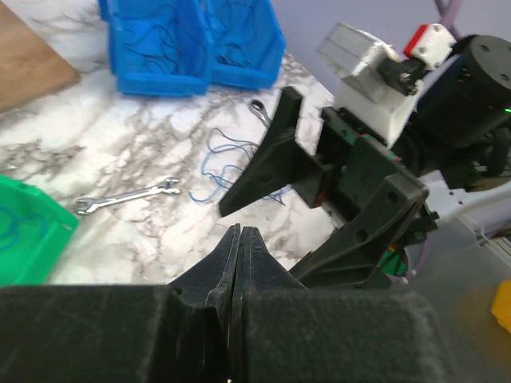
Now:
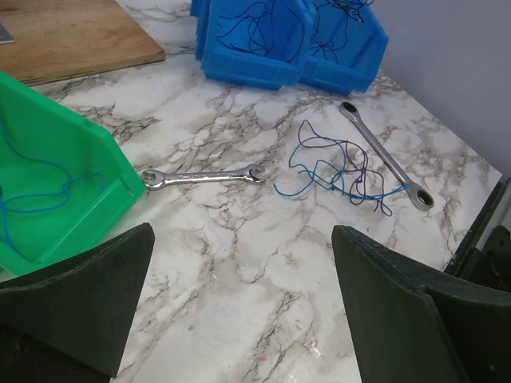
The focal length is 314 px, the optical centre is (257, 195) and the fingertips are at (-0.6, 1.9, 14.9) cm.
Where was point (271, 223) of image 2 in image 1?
[187, 226]
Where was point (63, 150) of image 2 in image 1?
[4, 201]
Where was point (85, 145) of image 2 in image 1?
[24, 200]
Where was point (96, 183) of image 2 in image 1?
[38, 221]
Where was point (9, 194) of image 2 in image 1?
out of view
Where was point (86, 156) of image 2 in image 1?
[25, 205]
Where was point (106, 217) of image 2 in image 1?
[53, 252]
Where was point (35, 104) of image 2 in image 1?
out of view
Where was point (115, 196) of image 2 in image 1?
[56, 236]
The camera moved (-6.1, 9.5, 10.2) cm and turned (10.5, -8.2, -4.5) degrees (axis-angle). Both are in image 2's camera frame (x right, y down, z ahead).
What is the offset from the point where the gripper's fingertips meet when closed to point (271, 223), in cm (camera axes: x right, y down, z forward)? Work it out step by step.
Match in image 1: (187, 226)
Lens distortion: small
With the camera's turn undone = (187, 226) rotated by (-10.5, 8.2, 4.5) degrees = (227, 281)
Disparity in y = 281 - 223 = 58 px
Pixels from centre = 281 - 195 = 86 px
Depth = (focal length * move down - pixels from centre * move ahead) / disparity = (314 * 9.5 - 86 * 10.2) / 58 = (2983 - 877.2) / 58 = 2105.8 / 58 = 36.3 cm
Right of the camera = (x - centre x) * depth / focal length = (271 - 257) * 36.3 / 314 = 1.6 cm
Down from the camera = (y - centre y) * depth / focal length = (223 - 195) * 36.3 / 314 = 3.2 cm
From the fingertips = (right, down, depth) - fingertips = (1.6, 3.2, 36.3) - (-0.6, 1.9, 14.9) = (2.2, 1.3, 21.4) cm
Between the fingers? no
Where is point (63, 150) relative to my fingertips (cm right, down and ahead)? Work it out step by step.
Match in image 1: (4, 201)
Lens distortion: small
With the camera's turn undone = (4, 201) rotated by (-10.5, 8.2, 4.5) degrees = (66, 239)
Disparity in y = 239 - 150 = 89 px
Pixels from centre = 239 - 195 = 44 px
Depth = (focal length * move down - pixels from centre * move ahead) / disparity = (314 * 9.5 - 44 * 10.2) / 89 = (2983 - 448.8) / 89 = 2534.2 / 89 = 28.5 cm
Right of the camera ≈ -17.9 cm
Down from the camera ≈ -4.1 cm
From the fingertips = (right, down, depth) - fingertips = (-17.9, -4.1, 28.5) - (-0.6, 1.9, 14.9) = (-17.3, -6.0, 13.6) cm
Between the fingers? no
